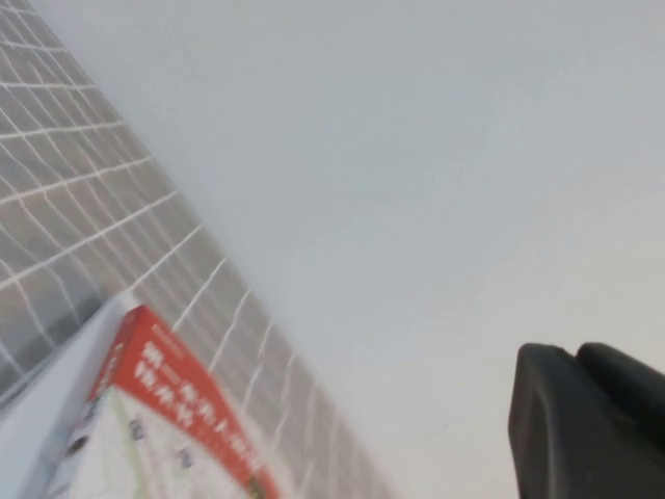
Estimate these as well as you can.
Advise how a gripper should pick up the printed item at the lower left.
Close the jaws gently on opposite edges of it and lift slowly so it isn't creased or crushed.

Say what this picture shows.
A blurry, tilted close view shows a red and white printed item near a brownish-grey surface with pale grid lines, beside a plain pale area and a dark shape at the right edge.

How far is the point at (229, 304) from me, looking through this camera?
69.6 centimetres

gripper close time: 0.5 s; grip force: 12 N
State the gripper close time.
0.5 s

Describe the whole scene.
A brownish-grey surface crossed by pale lines runs diagonally down the left side, with a printed item in red and white resting at the lower left. The rest of the view is mostly a smooth pale grey expanse, and a dark rounded shape, probably part of the gripper, sits at the lower right.

What's the range from the camera to the point at (413, 267)?
76.9 centimetres

The point at (489, 442) farther than the point at (155, 411) by?
47.5 centimetres

